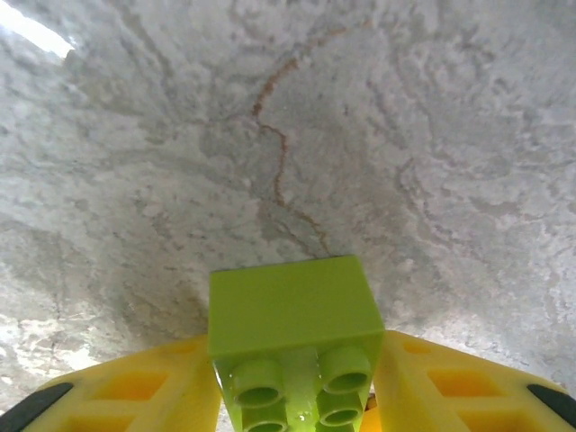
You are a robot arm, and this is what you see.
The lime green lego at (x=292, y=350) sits 65mm from the camera.
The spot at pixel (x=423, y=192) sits 68mm from the camera.
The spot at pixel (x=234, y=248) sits 70mm from the camera.
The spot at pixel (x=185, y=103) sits 51mm from the camera.
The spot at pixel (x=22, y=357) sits 83mm from the camera.
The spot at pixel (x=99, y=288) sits 72mm from the camera.
